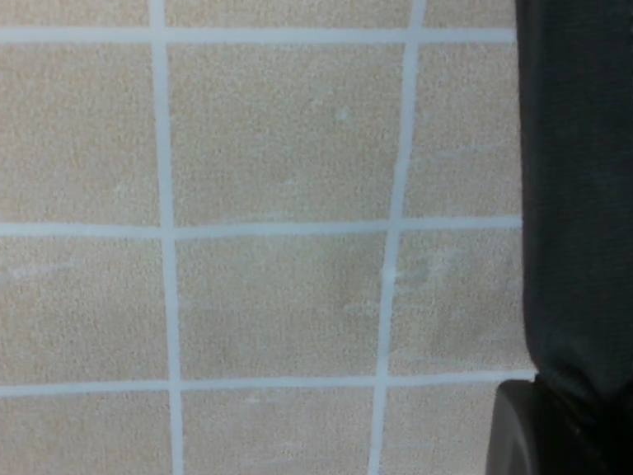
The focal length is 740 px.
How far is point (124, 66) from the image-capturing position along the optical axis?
0.456 ft

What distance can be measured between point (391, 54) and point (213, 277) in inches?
2.33

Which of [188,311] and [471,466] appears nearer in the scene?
[188,311]

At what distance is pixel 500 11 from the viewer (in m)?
0.145

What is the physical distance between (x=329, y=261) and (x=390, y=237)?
14 millimetres

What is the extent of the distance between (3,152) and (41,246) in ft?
0.068

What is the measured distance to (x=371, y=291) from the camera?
0.167 meters

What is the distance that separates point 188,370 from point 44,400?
0.110ft

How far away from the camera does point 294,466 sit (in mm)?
185

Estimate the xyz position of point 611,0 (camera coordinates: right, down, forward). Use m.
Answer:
(0.050, -0.040, 0.131)

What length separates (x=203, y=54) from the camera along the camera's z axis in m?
0.141

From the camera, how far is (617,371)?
4.65 inches

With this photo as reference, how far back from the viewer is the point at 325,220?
0.158 metres

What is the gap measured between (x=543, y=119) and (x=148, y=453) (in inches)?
4.62

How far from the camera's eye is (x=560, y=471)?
9.2 centimetres

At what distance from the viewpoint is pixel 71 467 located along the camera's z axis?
17.6cm

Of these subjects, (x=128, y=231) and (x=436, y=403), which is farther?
(x=436, y=403)

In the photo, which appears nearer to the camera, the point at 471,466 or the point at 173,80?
the point at 173,80

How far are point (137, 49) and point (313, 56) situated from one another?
3.3 centimetres

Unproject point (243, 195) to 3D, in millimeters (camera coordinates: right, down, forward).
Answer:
(-15, -9, 154)

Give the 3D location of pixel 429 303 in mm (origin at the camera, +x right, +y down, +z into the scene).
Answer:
(26, 15, 170)
